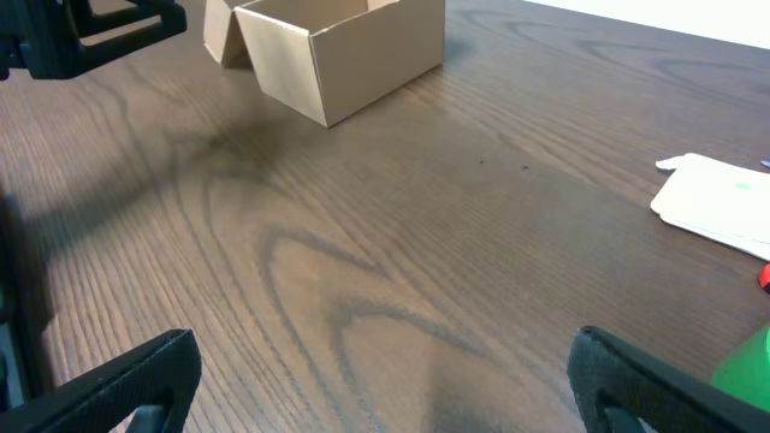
- left/right distance from the fingertips to the green tape roll @ (741, 374)
[cm]
= 17 to the right
- left/right distance from the fingertips to the box @ (338, 49)
[cm]
= 4 to the left
- Would a 20 cm advance of the TCP along its approach vector fall short of the box @ (338, 49)?
= Yes.
